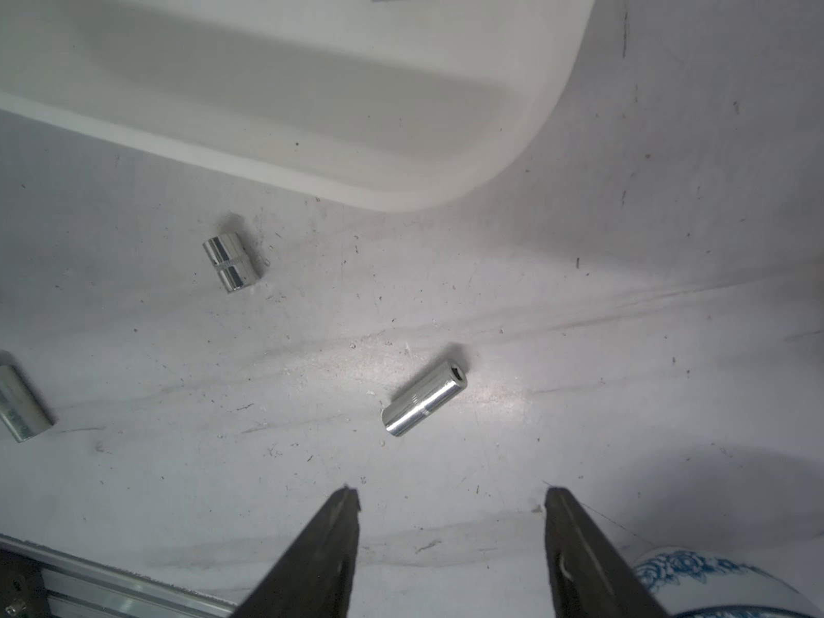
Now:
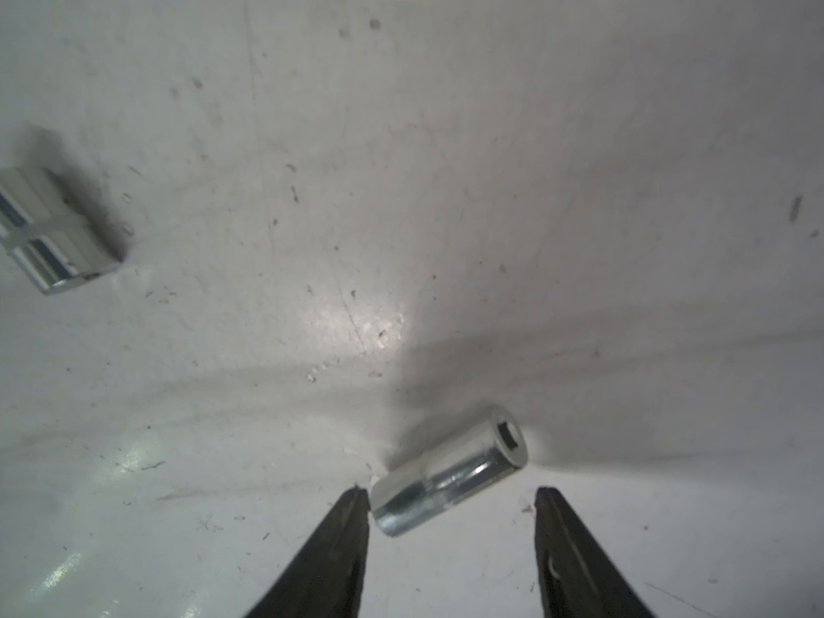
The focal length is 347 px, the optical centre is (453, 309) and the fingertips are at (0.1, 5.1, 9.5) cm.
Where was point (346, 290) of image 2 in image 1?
[377, 296]
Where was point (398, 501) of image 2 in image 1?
[397, 417]
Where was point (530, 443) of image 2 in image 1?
[471, 383]
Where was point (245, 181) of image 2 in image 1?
[333, 242]
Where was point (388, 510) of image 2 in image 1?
[392, 422]
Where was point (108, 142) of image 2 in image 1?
[268, 221]
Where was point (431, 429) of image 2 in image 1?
[417, 376]
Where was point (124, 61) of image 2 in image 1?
[285, 189]
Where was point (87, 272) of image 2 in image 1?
[248, 283]
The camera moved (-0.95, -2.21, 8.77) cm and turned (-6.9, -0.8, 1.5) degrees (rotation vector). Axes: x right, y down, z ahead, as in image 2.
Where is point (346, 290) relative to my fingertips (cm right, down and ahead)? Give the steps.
Match in image 1: (377, 296)
Lens distortion: small
Without the rotation = (377, 296) rotated by (6.9, 0.8, -1.5) degrees = (380, 256)
Parallax in x = 380 - 346 = 34 px
Pixels from centre = 380 - 453 = -73 px
Depth = (focal length · move right - pixels from centre · move ahead) / parallax = (347 · (-0.95) - (-73) · 8.77) / 34 = (-329.65 - (-640.21)) / 34 = 310.56 / 34 = 9.1 cm
Right of the camera = (x - centre x) · depth / focal length = (346 - 453) · 9.1 / 347 = -2.8 cm
Down from the camera = (y - centre y) · depth / focal length = (290 - 309) · 9.1 / 347 = -0.5 cm
From the fingertips = (right, down, depth) - fingertips = (-2.8, -0.5, 9.1) - (0.1, 5.1, 9.5) = (-2.9, -5.6, -0.4) cm
Between the fingers? no
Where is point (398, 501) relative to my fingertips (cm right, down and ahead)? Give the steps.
Match in image 1: (397, 417)
Lens distortion: small
Without the rotation = (397, 417) rotated by (6.9, 0.8, -1.5) degrees = (406, 374)
Parallax in y = 374 - 501 = -127 px
Pixels from centre = 374 - 309 = 65 px
Depth = (focal length · move down - pixels from centre · move ahead) / parallax = (347 · (-2.21) - 65 · 8.77) / (-127) = (-766.87 - 570.05) / (-127) = -1336.92 / (-127) = 10.5 cm
Right of the camera ≈ -1.7 cm
Down from the camera ≈ 5.3 cm
From the fingertips = (right, down, depth) - fingertips = (-1.7, 5.3, 10.5) - (0.1, 5.1, 9.5) = (-1.8, 0.2, 1.0) cm
Between the fingers? maybe
